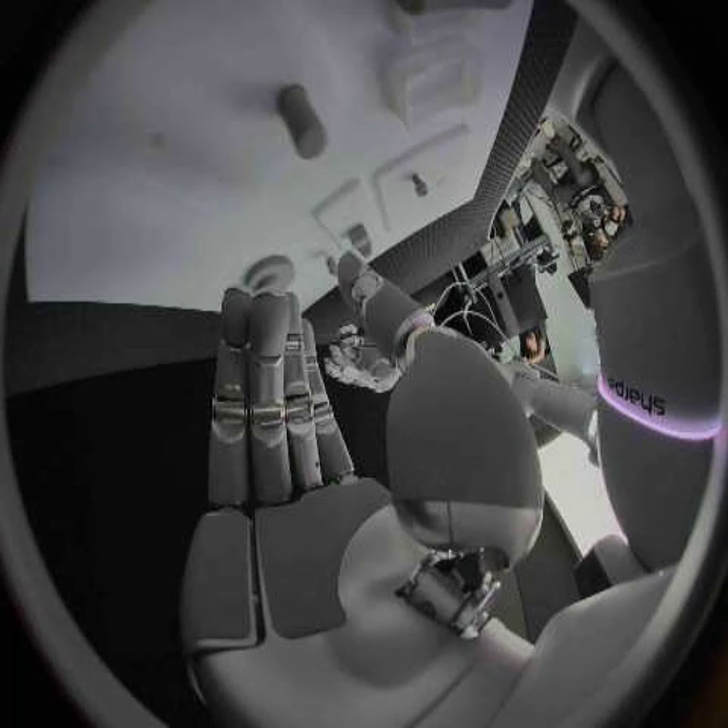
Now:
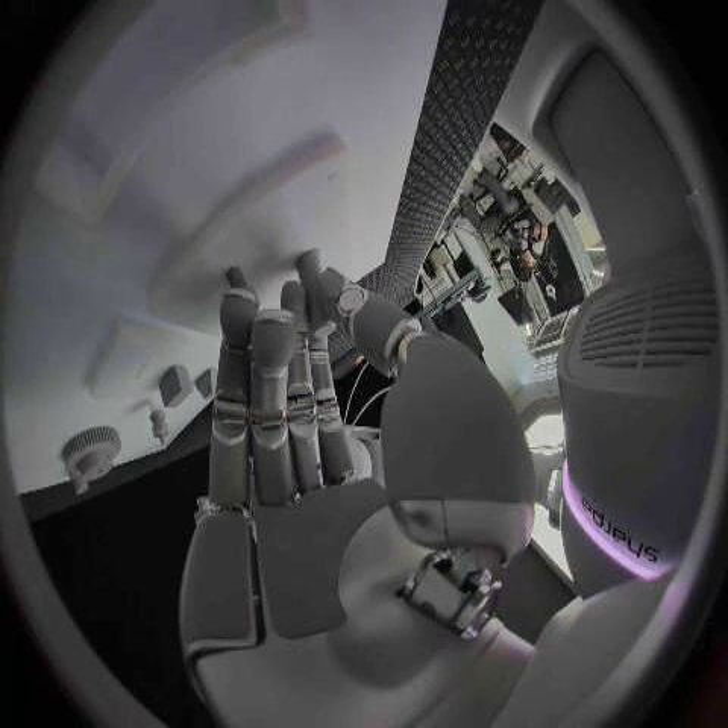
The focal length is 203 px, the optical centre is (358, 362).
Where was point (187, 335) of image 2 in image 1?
[372, 206]
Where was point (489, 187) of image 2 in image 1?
[562, 154]
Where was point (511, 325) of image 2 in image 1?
[579, 305]
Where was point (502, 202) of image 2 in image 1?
[576, 173]
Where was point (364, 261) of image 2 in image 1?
[462, 194]
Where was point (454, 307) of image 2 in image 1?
[521, 269]
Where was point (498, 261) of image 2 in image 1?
[569, 234]
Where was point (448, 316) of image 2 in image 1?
[516, 277]
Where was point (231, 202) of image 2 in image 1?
[426, 143]
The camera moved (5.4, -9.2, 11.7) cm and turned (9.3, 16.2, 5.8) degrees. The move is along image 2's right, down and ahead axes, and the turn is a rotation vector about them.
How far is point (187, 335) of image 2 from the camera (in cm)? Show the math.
Match in image 1: (372, 206)
Lens distortion: too large to triangulate
Estimated depth ≈ 10.5 cm
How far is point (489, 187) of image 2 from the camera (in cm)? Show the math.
Match in image 1: (562, 154)
Lens distortion: too large to triangulate
Estimated depth ≈ 164.3 cm
